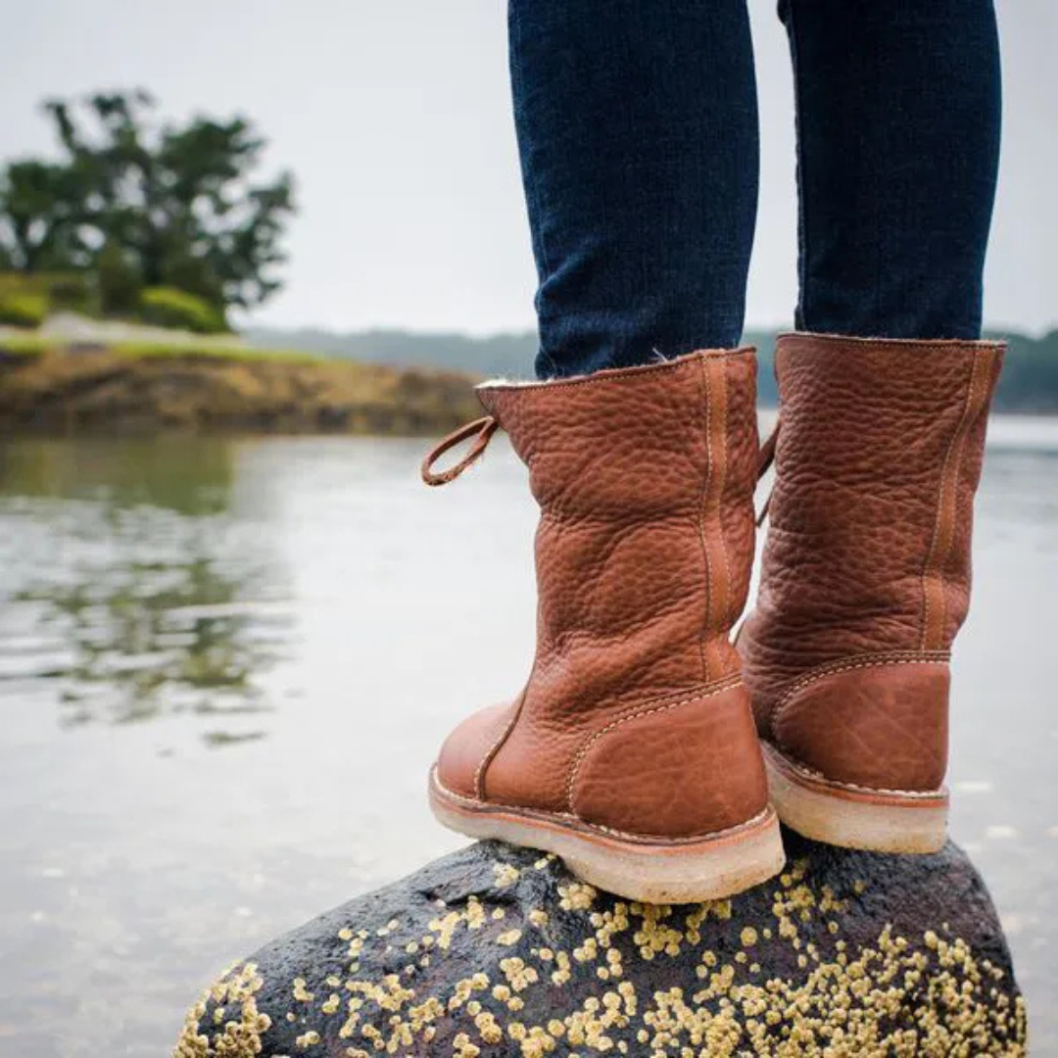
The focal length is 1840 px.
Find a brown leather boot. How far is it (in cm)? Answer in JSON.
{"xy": [626, 637], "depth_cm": 98.5}
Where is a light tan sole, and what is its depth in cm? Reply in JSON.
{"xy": [626, 853], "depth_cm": 98.1}
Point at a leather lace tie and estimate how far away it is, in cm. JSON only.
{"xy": [452, 441], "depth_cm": 106.0}
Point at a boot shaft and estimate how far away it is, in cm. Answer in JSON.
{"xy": [869, 553], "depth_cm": 102.8}
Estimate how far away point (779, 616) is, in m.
1.069
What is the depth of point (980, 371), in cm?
101.2
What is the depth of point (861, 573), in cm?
103.1
